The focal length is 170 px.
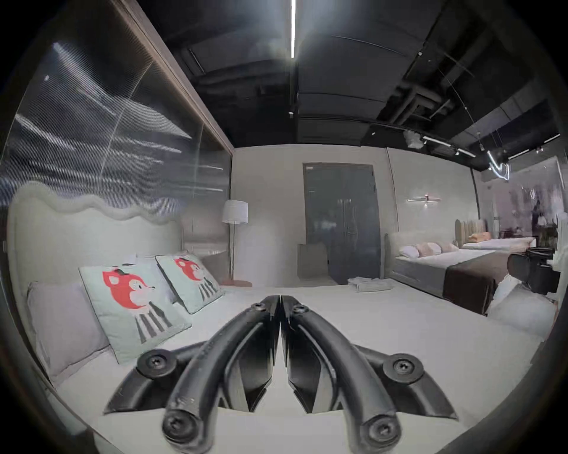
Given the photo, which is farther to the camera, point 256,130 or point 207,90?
point 256,130

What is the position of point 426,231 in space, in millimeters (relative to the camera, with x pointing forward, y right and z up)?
(2660, 2911, -105)

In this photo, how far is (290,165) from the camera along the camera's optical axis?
120.64 inches

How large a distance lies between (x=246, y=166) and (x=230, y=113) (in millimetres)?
1493

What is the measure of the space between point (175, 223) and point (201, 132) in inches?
53.48

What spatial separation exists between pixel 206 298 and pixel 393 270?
298.0cm

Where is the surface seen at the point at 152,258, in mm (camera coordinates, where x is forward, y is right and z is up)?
(853, -847, -206)

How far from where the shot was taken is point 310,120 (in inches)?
94.25

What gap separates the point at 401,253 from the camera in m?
2.518

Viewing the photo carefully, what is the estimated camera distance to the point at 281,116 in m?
3.154

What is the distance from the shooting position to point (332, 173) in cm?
302.1

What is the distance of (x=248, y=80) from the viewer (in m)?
2.194

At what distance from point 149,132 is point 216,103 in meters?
2.565

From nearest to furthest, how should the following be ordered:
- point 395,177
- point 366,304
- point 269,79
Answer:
1. point 366,304
2. point 269,79
3. point 395,177

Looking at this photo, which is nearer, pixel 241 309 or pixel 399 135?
pixel 241 309

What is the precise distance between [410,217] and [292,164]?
2.662 meters

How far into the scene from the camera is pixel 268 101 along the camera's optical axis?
9.498 ft

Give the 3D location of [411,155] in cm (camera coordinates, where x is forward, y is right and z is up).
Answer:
(293.8, 294.0, 164.1)

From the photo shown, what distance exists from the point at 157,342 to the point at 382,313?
105.0 centimetres

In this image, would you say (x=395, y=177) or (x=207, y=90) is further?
(x=395, y=177)

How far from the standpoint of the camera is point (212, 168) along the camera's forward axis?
7.658ft

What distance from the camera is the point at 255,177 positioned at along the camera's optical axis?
3.082 metres

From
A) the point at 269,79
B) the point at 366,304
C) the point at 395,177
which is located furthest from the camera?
the point at 395,177
